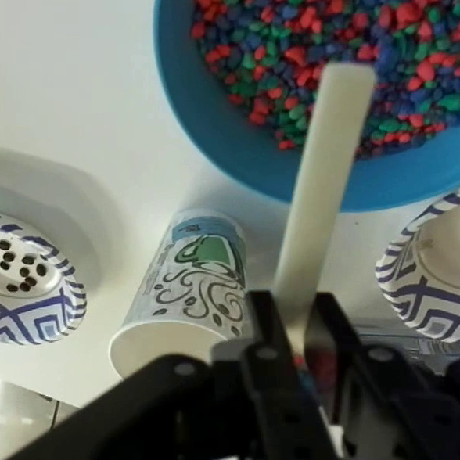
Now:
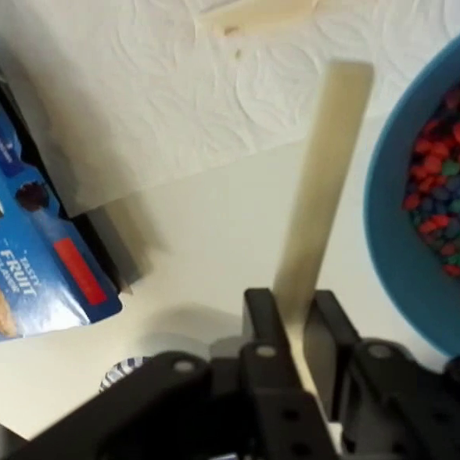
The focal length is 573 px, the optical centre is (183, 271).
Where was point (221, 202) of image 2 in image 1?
[11, 31]
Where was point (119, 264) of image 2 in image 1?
out of view
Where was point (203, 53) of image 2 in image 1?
out of view
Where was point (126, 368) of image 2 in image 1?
out of view
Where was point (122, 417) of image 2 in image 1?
on the gripper
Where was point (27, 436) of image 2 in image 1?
out of view
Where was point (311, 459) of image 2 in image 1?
on the gripper
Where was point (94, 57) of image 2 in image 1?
out of view
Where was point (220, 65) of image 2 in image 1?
out of view
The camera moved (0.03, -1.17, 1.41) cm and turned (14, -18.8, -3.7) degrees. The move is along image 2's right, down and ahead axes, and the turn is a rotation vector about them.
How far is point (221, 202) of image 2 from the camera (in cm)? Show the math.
In image 1: (11, 31)
Lens distortion: small
Without the rotation = (11, 31) rotated by (-14, 18.8, 3.7) degrees = (219, 186)
Disparity in y = 186 - 202 = -16 px
Pixels from centre = 186 - 271 = -85 px
Depth = (focal length * move down - pixels from centre * move ahead) / disparity = (573 * (-1.17) - (-85) * 1.41) / (-16) = (-670.41 - (-119.85)) / (-16) = -550.56 / (-16) = 34.4 cm
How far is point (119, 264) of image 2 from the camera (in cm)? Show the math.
In image 1: out of view, so can't triangulate
Estimated depth ≈ 41.9 cm
